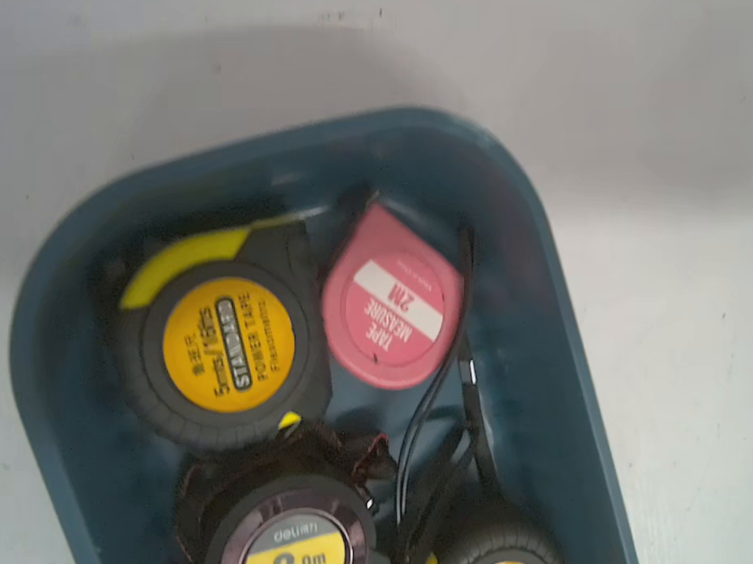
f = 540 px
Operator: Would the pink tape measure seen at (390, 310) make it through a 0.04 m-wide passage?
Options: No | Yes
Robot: No
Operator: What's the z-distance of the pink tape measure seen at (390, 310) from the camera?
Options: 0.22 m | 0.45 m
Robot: 0.22 m
